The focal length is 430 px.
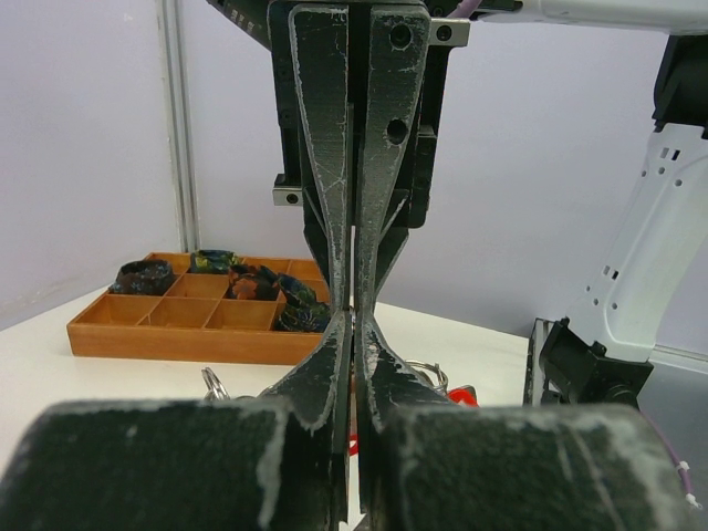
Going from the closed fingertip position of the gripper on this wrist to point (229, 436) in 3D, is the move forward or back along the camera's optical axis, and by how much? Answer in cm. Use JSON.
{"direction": "back", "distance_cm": 11.7}

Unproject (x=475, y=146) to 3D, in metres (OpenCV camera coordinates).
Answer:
(0.182, -0.188, 0.687)

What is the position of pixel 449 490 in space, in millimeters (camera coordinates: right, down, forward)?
(6, 16, 30)

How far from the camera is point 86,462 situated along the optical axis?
3.1 centimetres

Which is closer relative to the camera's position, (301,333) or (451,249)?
(301,333)

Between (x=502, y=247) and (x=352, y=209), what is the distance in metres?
0.606

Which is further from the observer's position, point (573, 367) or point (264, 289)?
point (264, 289)

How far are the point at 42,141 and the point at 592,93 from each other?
0.804 meters

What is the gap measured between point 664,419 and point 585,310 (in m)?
0.257

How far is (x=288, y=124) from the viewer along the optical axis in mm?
188

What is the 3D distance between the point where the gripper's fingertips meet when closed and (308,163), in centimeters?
7.1

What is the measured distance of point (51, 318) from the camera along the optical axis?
0.648 m

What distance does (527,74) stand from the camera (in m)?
0.629

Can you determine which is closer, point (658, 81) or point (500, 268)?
point (658, 81)

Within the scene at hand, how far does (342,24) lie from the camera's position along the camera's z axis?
15.2cm

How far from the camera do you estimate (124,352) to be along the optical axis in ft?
1.854

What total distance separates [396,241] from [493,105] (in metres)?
0.540

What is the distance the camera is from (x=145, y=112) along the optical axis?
796 millimetres

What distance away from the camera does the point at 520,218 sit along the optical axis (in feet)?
2.296

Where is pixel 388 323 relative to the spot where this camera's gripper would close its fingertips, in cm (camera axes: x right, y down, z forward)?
(4.8, 7.6, 55.2)

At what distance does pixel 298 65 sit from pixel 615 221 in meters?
0.642

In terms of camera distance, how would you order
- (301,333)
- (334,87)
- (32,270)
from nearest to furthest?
(334,87)
(301,333)
(32,270)

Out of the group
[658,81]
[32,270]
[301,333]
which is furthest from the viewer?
[32,270]

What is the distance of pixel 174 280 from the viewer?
686 mm

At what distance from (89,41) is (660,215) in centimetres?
80.3

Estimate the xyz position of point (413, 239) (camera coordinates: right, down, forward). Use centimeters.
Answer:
(9.4, -4.5, 77.7)

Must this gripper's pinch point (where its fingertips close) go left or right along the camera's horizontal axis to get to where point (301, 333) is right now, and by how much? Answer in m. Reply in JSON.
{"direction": "left", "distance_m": 0.075}
